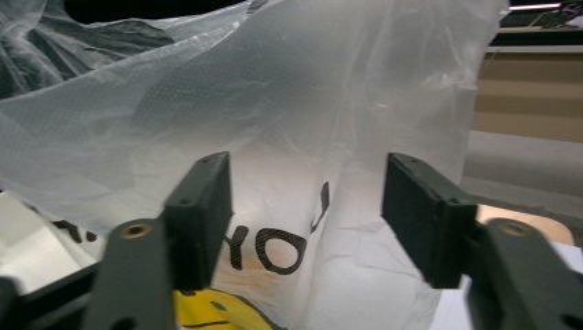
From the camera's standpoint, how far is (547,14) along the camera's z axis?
1.266m

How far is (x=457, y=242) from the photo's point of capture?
0.075 meters

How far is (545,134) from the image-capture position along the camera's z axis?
1.244 meters

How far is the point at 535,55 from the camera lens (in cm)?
113.9

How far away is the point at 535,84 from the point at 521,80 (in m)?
0.050

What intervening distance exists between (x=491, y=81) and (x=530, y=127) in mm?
255

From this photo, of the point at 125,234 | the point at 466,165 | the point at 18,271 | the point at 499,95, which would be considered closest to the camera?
the point at 125,234

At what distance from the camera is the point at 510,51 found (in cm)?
116.9

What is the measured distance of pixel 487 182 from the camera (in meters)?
1.572

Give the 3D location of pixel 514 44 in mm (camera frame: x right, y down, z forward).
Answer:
(677, -363, 896)

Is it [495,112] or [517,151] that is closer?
[495,112]

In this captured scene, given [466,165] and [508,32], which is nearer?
[508,32]

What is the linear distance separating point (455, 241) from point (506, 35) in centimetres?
111.2

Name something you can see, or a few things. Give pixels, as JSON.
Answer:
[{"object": "bag", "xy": [303, 158]}]

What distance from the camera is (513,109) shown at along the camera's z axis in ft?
4.124

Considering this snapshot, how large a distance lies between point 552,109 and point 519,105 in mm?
110

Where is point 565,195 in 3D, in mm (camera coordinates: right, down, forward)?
(1312, 150, 1417)

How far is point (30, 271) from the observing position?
398mm
